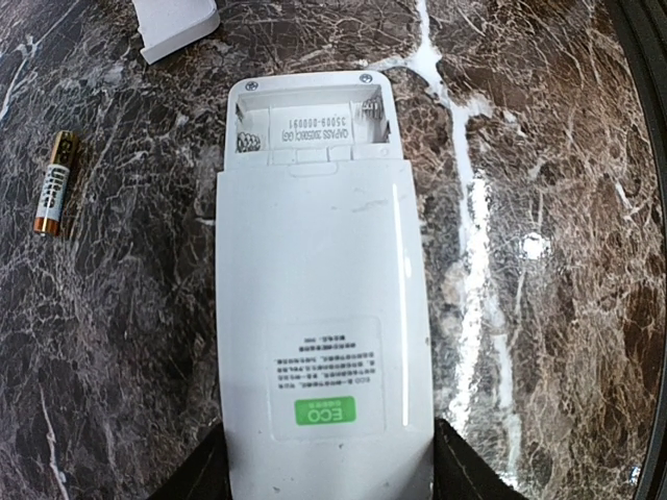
Input: Would sliding the battery at pixel 49,208 leftward in the image start closing the horizontal gap to the green sticker at pixel 331,410?
Output: no
Input: Moving a pointer rightward across the image, is the battery at pixel 49,208 reached after the green sticker at pixel 331,410?
Output: no
